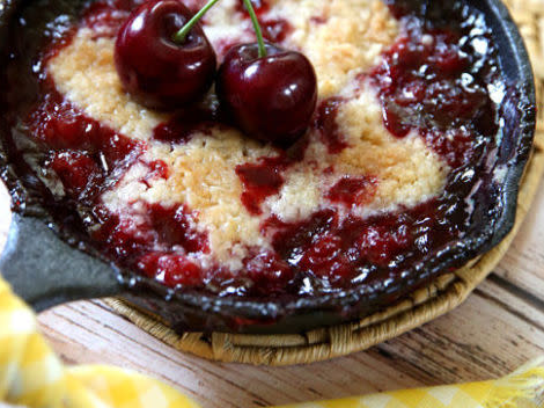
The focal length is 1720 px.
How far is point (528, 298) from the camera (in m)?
0.519
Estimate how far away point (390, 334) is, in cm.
49.7
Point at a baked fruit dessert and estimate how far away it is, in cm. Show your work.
Pixel: (228, 182)
Endpoints: (1, 85), (529, 136)
Span in the image = sqrt((529 - 1)^2 + (136 - 85)^2) = 530 px
Physical span ≈ 15.6 cm
Distance from the camera = focal length * physical span / span in the image = 1720 * 15.6 / 530 = 50.6 cm
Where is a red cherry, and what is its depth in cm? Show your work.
Pixel: (163, 56)
Endpoints: (141, 5), (184, 104)
Span in the image = sqrt((184 - 141)^2 + (104 - 5)^2) = 108 px
Physical span ≈ 3.1 cm
Distance from the camera = focal length * physical span / span in the image = 1720 * 3.1 / 108 = 49.4 cm
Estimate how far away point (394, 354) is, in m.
0.505
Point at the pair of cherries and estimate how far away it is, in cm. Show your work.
Pixel: (191, 63)
Endpoints: (126, 21), (314, 107)
Span in the image = sqrt((314 - 126)^2 + (107 - 21)^2) = 207 px
Physical span ≈ 5.9 cm
Distance from the camera = focal length * physical span / span in the image = 1720 * 5.9 / 207 = 49.0 cm
